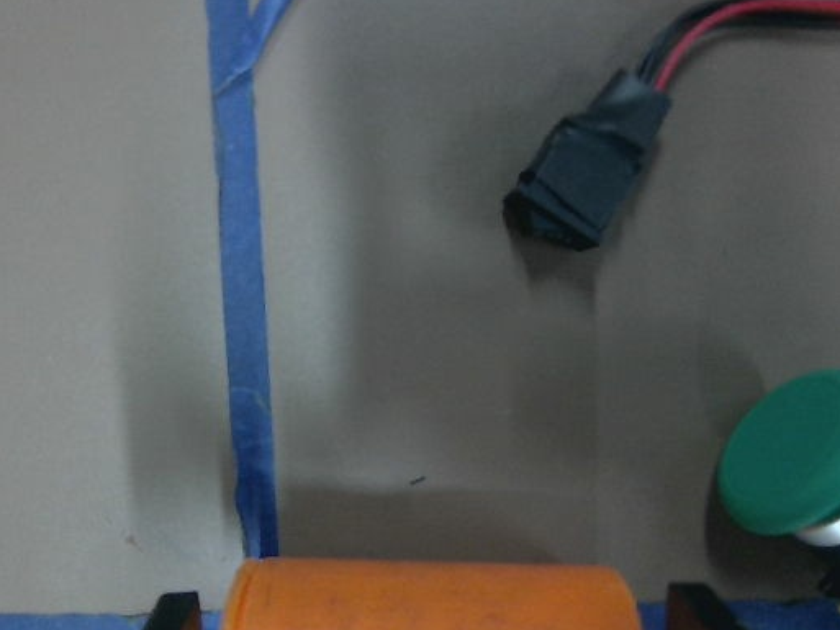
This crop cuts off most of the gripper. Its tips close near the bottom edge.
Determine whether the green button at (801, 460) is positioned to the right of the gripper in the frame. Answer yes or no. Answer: yes
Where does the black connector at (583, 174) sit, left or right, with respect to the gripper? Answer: right
